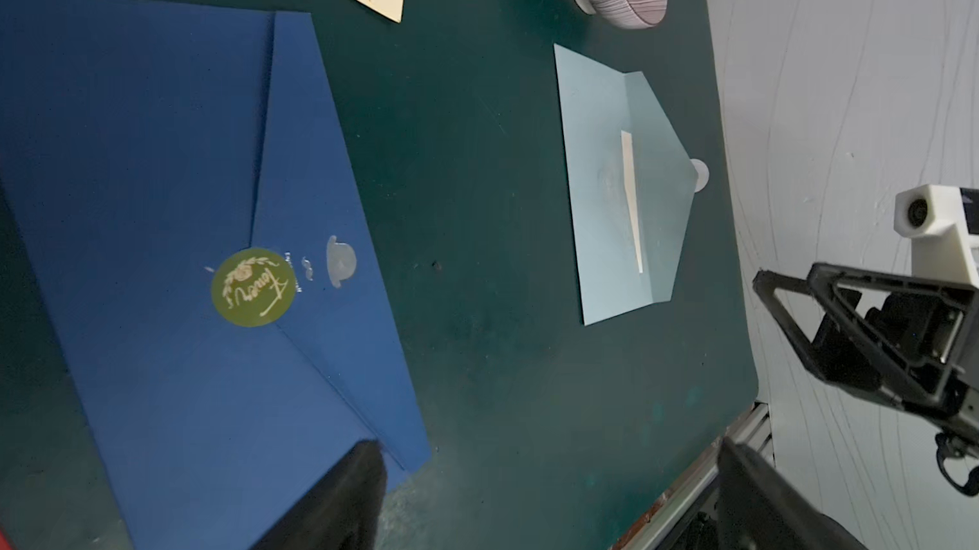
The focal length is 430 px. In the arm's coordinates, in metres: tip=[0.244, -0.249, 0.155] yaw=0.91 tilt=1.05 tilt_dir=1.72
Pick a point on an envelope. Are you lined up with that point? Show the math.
Envelope: at (159, 118)
Where the gripper would land if lowered straight down: (297, 396)
Error right in the image ~ -0.059 m
Error up in the image ~ 0.099 m
Image right, in the arm's axes = (cos(yaw), sin(yaw)) = (cos(0.91), sin(0.91)) = (0.614, 0.790)
Image up, in the arm's axes = (-sin(yaw), cos(yaw)) = (-0.790, 0.614)
Move = error right * image right + error up * image up = -0.059 * (0.614, 0.790) + 0.099 * (-0.790, 0.614) = (-0.114, 0.014) m
Goal = tip + move = (0.244, -0.249) + (-0.114, 0.014) = (0.130, -0.235) m
Distance to move = sqrt((-0.114)**2 + 0.014**2) = 0.115 m
Lined up (within 0.02 m)? 0.115 >= 0.02, so no
